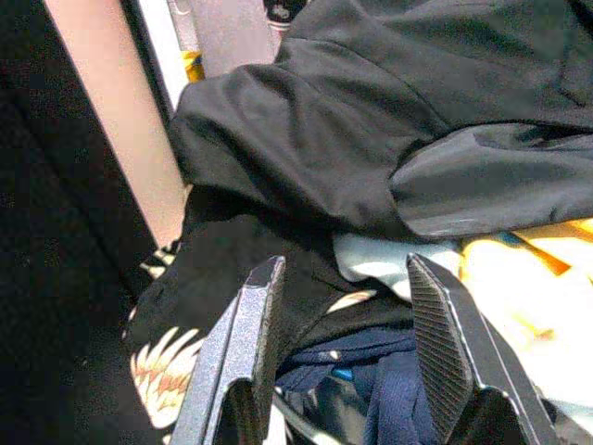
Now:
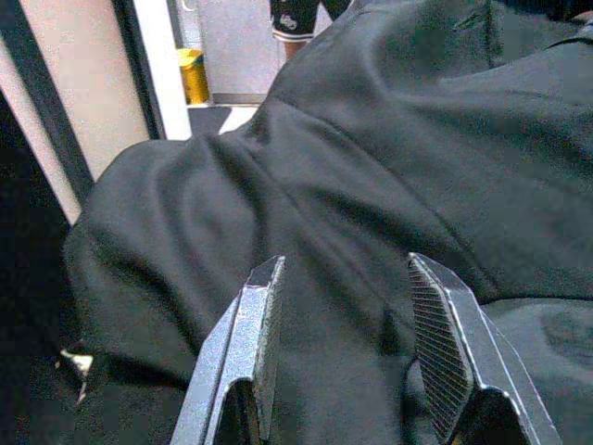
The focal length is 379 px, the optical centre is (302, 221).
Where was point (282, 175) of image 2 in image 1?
[303, 75]
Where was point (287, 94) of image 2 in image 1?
[297, 33]
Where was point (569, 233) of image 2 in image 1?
[492, 85]
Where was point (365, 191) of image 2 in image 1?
[358, 76]
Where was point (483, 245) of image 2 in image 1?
[436, 97]
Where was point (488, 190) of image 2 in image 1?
[438, 65]
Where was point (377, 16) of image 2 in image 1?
out of view
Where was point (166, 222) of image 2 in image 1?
[232, 109]
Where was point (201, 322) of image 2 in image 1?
[266, 154]
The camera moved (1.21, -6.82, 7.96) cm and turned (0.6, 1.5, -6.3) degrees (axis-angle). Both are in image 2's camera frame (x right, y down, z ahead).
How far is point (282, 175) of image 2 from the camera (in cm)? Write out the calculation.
Same point in image 1: (303, 75)
Lens distortion: small
With the camera's turn undone = (303, 75) rotated by (-0.6, -1.5, 6.3) degrees = (309, 80)
Disparity in y = 80 − 175 = -95 px
Pixels from centre = 80 − 221 = -141 px
Depth = (focal length × move down − pixels from centre × move ahead) / disparity = (379 × (-6.82) − (-141) × 7.96) / (-95) = (-2584.78 − (-1122.36)) / (-95) = -1462.42 / (-95) = 15.4 cm
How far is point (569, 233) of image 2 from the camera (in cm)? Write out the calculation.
Same point in image 1: (492, 85)
Lens distortion: small
With the camera's turn undone = (492, 85) rotated by (-0.6, -1.5, 6.3) degrees = (492, 112)
Disparity in y = 112 − 233 = -121 px
Pixels from centre = 112 − 221 = -109 px
Depth = (focal length × move down − pixels from centre × move ahead) / disparity = (379 × (-6.82) − (-109) × 7.96) / (-121) = (-2584.78 − (-867.64)) / (-121) = -1717.14 / (-121) = 14.2 cm
